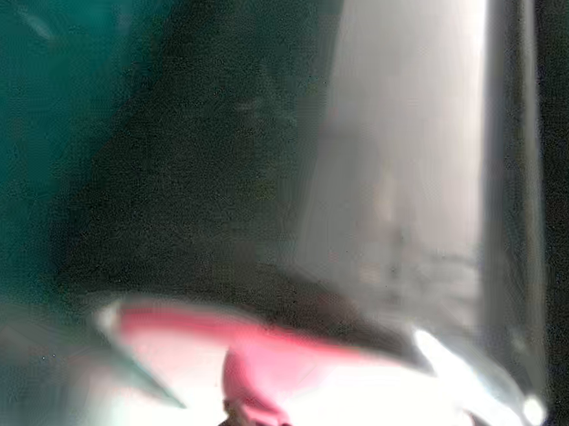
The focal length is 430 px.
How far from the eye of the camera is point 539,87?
0.067 metres

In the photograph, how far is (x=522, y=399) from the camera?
2.32 inches

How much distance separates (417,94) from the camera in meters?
0.061

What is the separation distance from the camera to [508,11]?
67 millimetres
